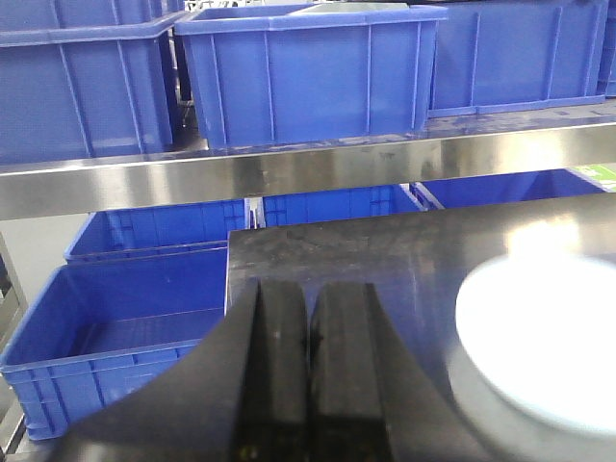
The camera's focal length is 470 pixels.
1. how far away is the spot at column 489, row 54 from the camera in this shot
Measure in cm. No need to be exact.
76cm.
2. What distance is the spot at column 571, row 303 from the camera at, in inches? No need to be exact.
16in.
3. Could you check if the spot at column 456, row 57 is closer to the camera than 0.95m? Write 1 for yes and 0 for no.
1
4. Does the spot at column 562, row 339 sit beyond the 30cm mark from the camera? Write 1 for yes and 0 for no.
1
